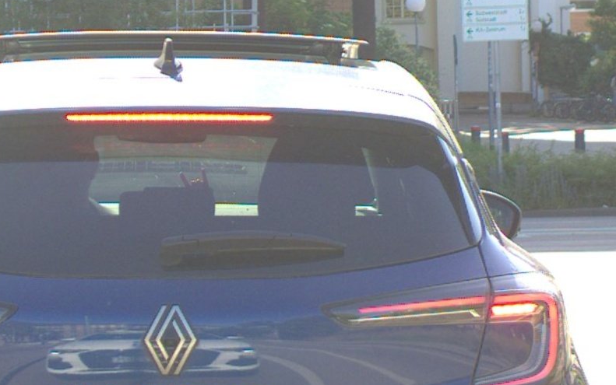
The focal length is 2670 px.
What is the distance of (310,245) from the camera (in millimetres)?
4898

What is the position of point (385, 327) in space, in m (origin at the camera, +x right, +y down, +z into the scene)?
(0.14, 0.25, 4.96)

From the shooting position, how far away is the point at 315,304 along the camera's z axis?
493 cm

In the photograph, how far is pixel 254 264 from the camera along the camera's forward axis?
492cm

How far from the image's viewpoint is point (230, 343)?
4.85 meters

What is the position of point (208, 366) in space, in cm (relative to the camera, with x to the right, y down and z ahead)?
(-18, 31, 483)

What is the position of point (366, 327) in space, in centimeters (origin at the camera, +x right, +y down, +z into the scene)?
(11, 24, 491)

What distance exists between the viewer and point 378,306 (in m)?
4.98

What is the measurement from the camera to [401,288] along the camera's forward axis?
506cm

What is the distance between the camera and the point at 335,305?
16.2 feet

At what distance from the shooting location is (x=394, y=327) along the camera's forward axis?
500 centimetres

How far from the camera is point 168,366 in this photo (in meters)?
4.80
